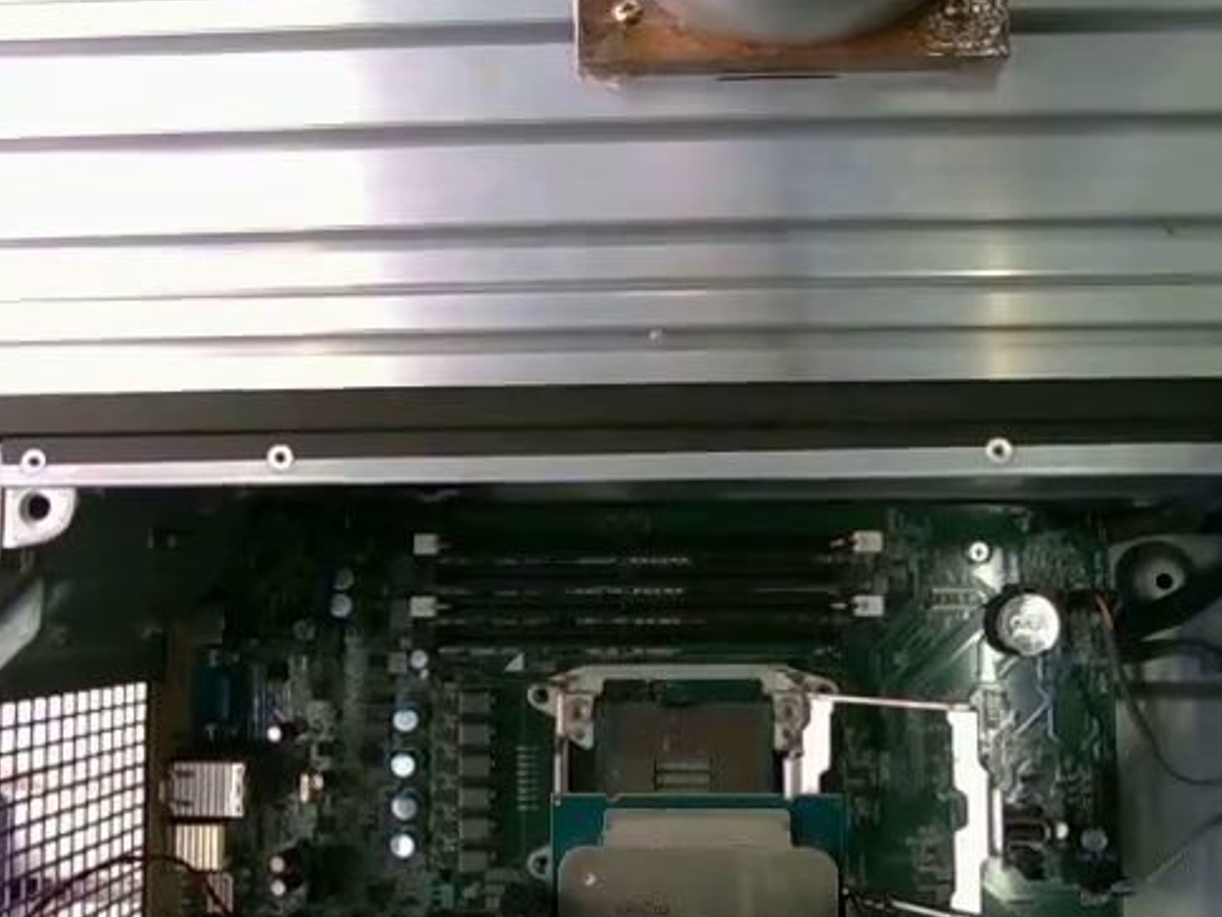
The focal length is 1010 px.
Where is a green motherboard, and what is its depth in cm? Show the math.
Location: (382, 653)
Opposite edges: (193, 746), (1114, 777)
Span in the image = sqrt((1114 - 193)^2 + (777 - 746)^2) = 922 px
Physical span: about 30.4 cm
Depth = focal length * physical span / span in the image = 1010 * 30.4 / 922 = 33.3 cm
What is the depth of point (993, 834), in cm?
27.5
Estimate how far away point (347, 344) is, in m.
0.374
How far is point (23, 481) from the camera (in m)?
0.196
